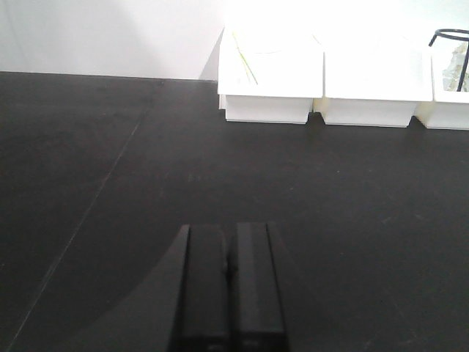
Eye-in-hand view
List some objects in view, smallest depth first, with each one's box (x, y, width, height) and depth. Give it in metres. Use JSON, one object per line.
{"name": "white plastic bin", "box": [314, 37, 118, 91], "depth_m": 0.528}
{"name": "white plastic bin", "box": [415, 50, 54, 80], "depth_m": 0.538}
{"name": "clear plastic bag", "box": [443, 42, 26, 50], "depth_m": 0.603}
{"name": "black wire handle", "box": [429, 29, 40, 63], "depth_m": 0.610}

